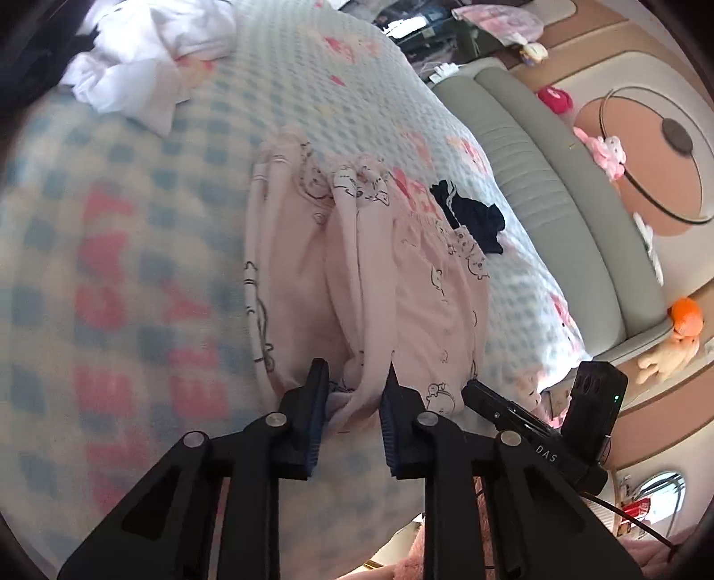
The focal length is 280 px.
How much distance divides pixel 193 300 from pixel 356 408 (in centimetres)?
7.9

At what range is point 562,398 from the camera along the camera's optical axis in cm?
64.6

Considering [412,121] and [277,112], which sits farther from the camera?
[412,121]

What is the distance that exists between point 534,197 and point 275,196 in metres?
0.981

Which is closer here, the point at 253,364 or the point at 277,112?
the point at 253,364

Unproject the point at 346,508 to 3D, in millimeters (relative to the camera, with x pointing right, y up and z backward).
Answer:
(-2, -108, -109)

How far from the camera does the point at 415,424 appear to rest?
0.251ft

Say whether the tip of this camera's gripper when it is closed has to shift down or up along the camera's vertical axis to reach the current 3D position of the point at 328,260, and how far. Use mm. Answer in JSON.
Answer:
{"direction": "up", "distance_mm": 52}

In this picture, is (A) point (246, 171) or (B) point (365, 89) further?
(B) point (365, 89)

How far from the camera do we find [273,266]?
12.3 cm

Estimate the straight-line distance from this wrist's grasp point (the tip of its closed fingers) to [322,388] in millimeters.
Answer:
33

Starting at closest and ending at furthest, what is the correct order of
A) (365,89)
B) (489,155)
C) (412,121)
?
(365,89), (412,121), (489,155)

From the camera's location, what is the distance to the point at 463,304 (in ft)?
0.720

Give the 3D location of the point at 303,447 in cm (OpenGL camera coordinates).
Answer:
(-1.4, -4.4, -7.1)

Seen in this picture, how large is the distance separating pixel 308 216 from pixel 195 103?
0.411 feet

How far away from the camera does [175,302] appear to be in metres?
0.093

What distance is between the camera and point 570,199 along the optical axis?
71.6cm

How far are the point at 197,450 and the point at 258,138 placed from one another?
0.183 metres

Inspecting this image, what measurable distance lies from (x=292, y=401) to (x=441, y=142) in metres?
0.760

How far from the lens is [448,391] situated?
0.168m

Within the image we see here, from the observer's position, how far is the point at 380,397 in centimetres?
10.3

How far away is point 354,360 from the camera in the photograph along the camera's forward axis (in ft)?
0.382

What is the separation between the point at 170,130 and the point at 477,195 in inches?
25.93

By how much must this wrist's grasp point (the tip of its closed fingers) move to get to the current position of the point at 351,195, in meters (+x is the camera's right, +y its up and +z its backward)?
(0.001, 0.086, -0.003)

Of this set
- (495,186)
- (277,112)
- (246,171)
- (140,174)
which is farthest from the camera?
(495,186)

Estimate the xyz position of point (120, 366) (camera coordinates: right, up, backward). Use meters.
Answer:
(-0.080, -0.025, -0.068)

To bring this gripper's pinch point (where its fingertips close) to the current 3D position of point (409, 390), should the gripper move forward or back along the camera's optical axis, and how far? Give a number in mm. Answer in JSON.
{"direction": "back", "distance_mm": 32}
